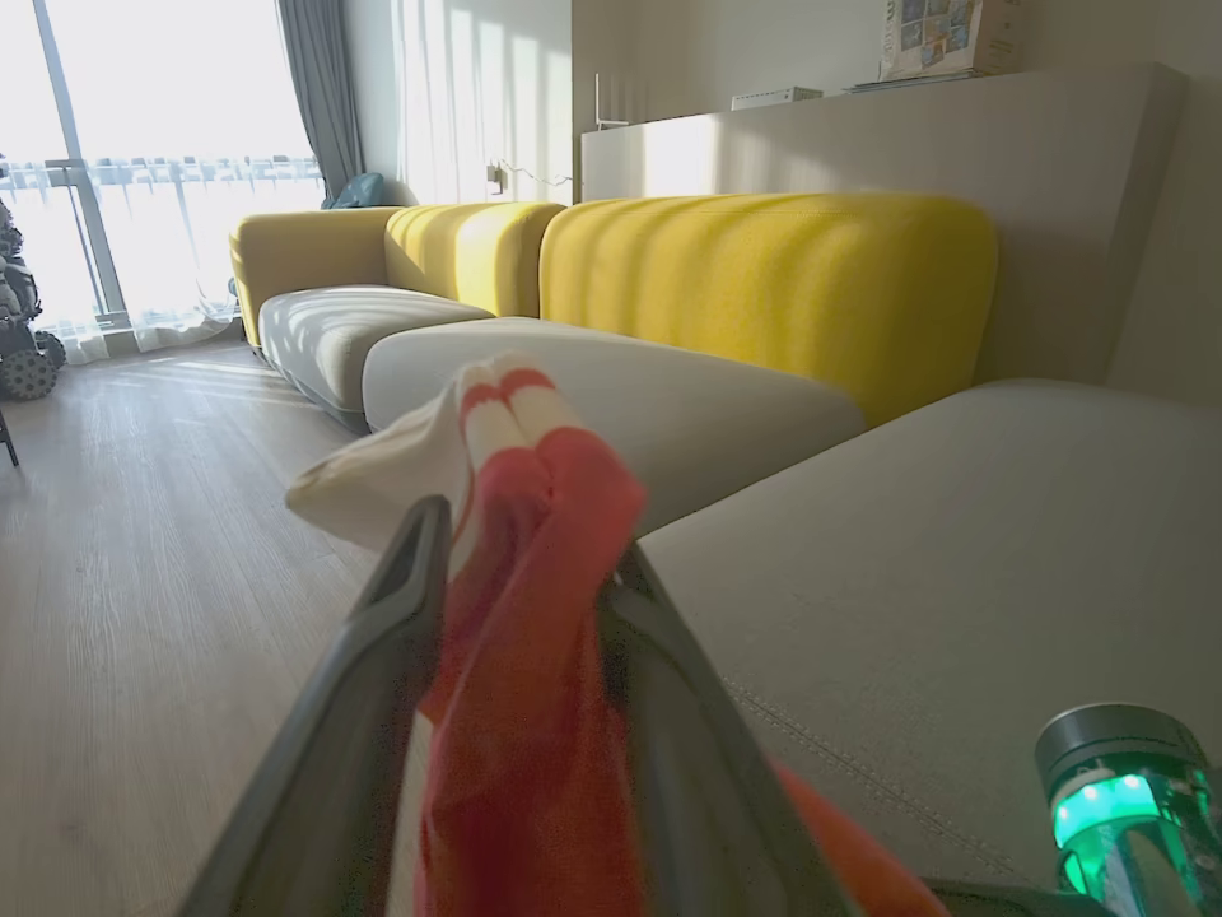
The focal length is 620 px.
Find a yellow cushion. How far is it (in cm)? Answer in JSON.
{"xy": [825, 288], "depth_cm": 118.7}
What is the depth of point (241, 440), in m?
2.055
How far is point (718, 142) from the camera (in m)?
1.720
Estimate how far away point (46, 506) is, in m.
1.643
